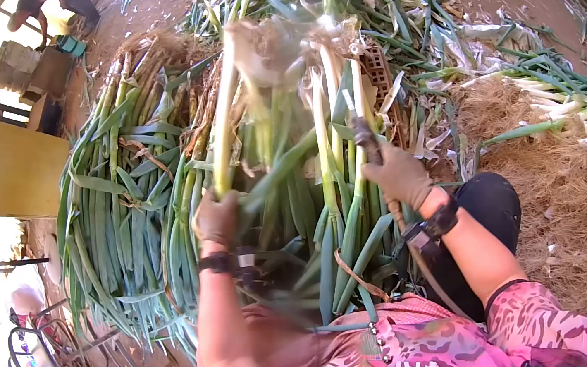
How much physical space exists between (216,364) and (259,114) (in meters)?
0.531

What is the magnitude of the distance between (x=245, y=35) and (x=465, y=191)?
0.604 metres

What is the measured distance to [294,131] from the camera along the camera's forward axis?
0.634 metres

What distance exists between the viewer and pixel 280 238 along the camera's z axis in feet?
2.076

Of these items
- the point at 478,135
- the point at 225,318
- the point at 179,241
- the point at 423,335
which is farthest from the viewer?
the point at 478,135

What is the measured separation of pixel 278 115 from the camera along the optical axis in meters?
0.650

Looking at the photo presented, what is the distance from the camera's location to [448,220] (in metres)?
0.324

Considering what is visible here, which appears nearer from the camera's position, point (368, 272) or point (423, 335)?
point (423, 335)

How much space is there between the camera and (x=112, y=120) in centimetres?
59.5

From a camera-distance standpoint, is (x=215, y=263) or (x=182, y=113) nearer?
(x=215, y=263)

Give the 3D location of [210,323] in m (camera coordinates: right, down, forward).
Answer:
(-0.130, 0.213, 0.336)

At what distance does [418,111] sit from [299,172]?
1.833 ft

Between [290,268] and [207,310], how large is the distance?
390 millimetres

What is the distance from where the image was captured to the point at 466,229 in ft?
1.014

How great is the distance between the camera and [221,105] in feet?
1.616

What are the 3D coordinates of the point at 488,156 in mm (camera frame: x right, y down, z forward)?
(709, -118, 729)

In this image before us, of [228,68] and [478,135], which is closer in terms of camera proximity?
[228,68]

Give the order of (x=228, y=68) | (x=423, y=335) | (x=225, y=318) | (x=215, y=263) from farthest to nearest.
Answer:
(x=228, y=68) → (x=215, y=263) → (x=225, y=318) → (x=423, y=335)

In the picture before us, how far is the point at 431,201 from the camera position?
0.336m

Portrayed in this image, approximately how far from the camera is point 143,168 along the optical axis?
599mm

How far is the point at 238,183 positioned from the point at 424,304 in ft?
1.736

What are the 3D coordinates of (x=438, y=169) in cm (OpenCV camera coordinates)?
(51.9, -6.1, 81.0)

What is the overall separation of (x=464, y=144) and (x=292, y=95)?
67.9cm
